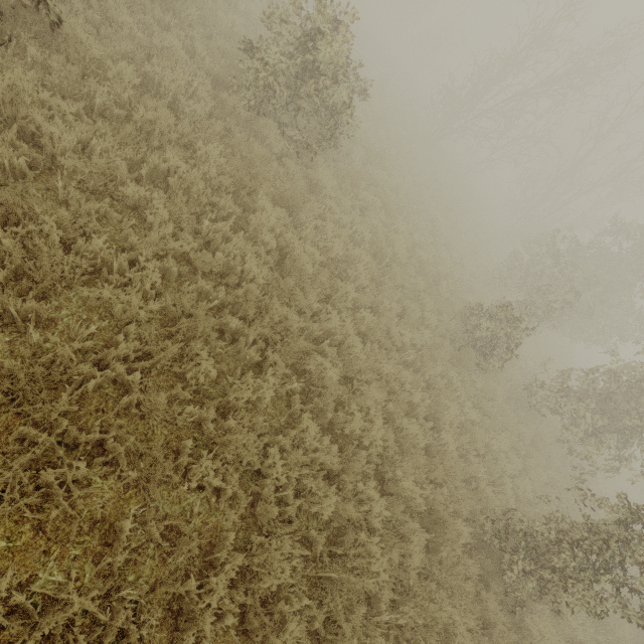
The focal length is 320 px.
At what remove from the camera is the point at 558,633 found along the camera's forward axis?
250 inches

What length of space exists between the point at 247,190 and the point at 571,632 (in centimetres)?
1165

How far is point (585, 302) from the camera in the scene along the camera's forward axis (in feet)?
49.5

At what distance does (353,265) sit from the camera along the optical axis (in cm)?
771

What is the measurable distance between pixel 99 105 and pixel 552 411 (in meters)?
14.1

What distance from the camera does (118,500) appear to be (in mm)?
3180

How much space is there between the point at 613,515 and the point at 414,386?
3.84 m

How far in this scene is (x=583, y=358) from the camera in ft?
101

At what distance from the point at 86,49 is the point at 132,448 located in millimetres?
6034

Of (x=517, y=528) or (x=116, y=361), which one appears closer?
(x=116, y=361)

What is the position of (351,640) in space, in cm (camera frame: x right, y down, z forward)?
(34, 367, 371)

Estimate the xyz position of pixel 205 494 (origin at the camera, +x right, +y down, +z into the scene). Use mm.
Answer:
(-1346, 1998, 3729)

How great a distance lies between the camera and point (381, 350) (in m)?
7.23

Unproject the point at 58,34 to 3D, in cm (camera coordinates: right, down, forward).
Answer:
(-420, -459, 514)

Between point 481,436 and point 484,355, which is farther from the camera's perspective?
point 484,355

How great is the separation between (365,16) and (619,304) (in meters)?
34.6

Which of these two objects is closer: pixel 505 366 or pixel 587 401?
pixel 587 401

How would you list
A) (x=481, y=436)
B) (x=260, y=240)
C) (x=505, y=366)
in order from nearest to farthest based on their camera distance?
1. (x=260, y=240)
2. (x=481, y=436)
3. (x=505, y=366)

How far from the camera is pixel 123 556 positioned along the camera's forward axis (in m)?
2.78

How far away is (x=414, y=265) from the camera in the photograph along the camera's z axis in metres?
10.7

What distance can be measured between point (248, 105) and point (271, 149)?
0.97m

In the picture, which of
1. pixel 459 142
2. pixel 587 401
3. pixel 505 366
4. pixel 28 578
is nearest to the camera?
pixel 28 578

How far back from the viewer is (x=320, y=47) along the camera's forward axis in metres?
6.83
